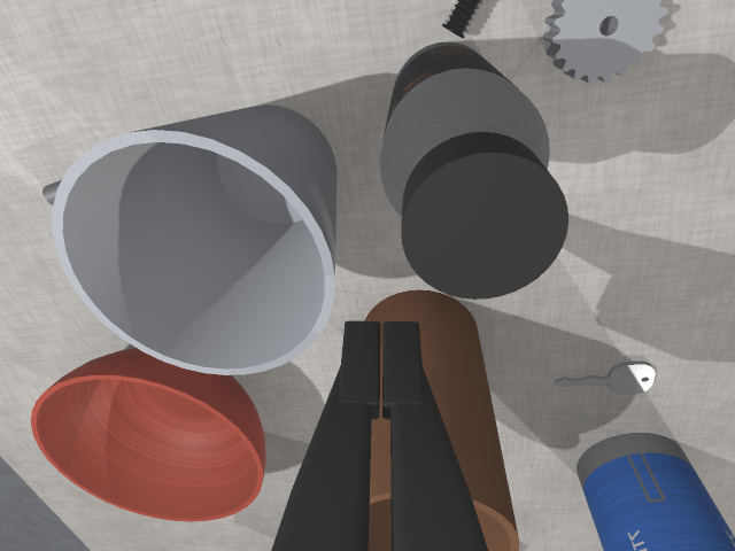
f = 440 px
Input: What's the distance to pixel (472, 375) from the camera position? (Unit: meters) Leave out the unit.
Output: 0.195
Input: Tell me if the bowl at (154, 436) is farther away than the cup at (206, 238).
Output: yes
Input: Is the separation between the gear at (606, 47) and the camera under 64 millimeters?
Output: no
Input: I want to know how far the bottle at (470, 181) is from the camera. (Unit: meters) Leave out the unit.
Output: 0.076
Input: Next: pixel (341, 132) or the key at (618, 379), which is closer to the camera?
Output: pixel (341, 132)
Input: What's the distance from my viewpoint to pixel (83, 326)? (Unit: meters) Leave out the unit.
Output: 0.274
